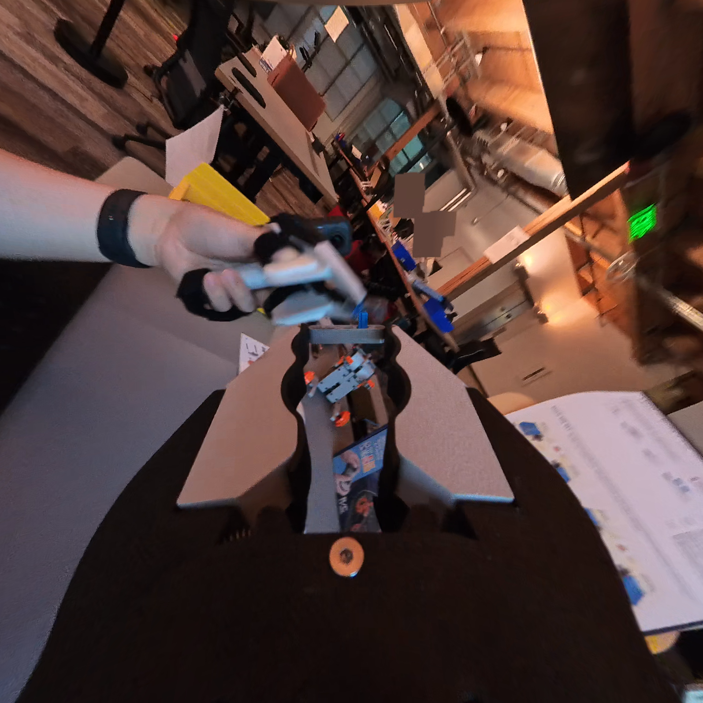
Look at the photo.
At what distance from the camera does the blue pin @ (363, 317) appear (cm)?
about 15.2 cm
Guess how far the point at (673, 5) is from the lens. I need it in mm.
about 2080 mm
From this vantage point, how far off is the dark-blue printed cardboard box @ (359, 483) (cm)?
about 48.0 cm
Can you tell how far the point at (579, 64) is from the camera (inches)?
about 88.8 in
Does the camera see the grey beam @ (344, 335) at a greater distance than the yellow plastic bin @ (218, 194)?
no
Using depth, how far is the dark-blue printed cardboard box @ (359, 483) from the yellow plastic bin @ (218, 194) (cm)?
about 63.5 cm
